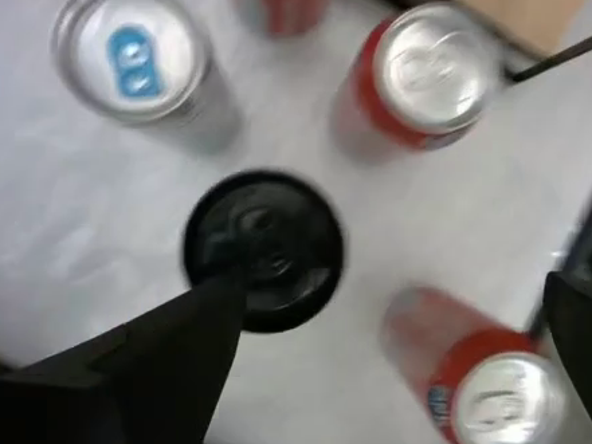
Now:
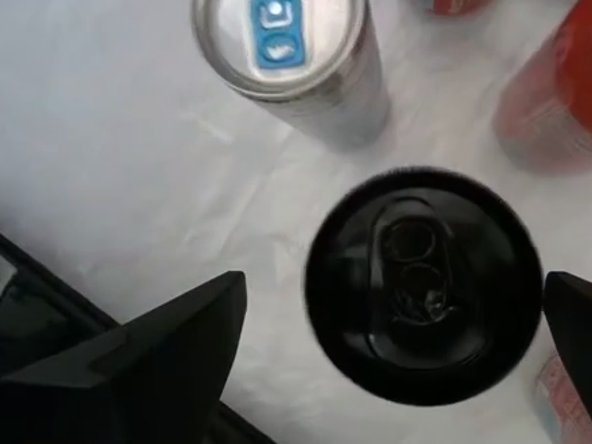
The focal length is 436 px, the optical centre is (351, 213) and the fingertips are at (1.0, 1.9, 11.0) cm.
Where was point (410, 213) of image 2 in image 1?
[254, 204]
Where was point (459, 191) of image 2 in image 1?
[288, 182]
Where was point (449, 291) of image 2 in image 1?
[288, 252]
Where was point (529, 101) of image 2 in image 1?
[347, 108]
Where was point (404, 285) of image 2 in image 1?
[256, 252]
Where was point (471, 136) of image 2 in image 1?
[312, 134]
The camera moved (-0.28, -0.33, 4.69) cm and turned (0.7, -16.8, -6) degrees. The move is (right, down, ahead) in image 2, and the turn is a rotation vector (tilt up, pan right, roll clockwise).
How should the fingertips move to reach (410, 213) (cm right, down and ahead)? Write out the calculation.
In image 1: (254, 204)
Lens distortion: small
Corrected for the turn = (254, 204) rotated by (-0.7, 16.8, 6) degrees = (384, 206)
Shift in x = 384 - 410 = -26 px
Pixels from centre = 384 - 351 = 33 px
Depth = (focal length × move right - pixels from centre × move ahead) / shift = (436 × (-0.28) - 33 × 4.69) / (-26) = (-122.08 - 154.77) / (-26) = -276.85 / (-26) = 10.6 cm
Right of the camera = (x - centre x) × depth / focal length = (410 - 351) × 10.6 / 436 = 1.4 cm
Down from the camera = (y - centre y) × depth / focal length = (213 - 213) × 10.6 / 436 = 0.0 cm
Offset = (right, down, depth) - fingertips = (1.4, 0.0, 10.6) - (1.0, 1.9, 11.0) = (0.4, -1.9, -0.4) cm
Is that point where the fingertips would close? no
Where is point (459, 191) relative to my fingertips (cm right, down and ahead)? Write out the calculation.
In image 1: (288, 182)
Lens distortion: small
Corrected for the turn = (288, 182) rotated by (-0.7, 16.8, 6) degrees = (420, 188)
Shift in x = 420 - 459 = -39 px
Pixels from centre = 420 - 351 = 69 px
Depth = (focal length × move right - pixels from centre × move ahead) / shift = (436 × (-0.28) - 69 × 4.69) / (-39) = (-122.08 - 323.61) / (-39) = -445.69 / (-39) = 11.4 cm
Right of the camera = (x - centre x) × depth / focal length = (459 - 351) × 11.4 / 436 = 2.8 cm
Down from the camera = (y - centre y) × depth / focal length = (191 - 213) × 11.4 / 436 = -0.6 cm
Offset = (right, down, depth) - fingertips = (2.8, -0.6, 11.4) - (1.0, 1.9, 11.0) = (1.8, -2.5, 0.4) cm
Is that point where the fingertips would close? no
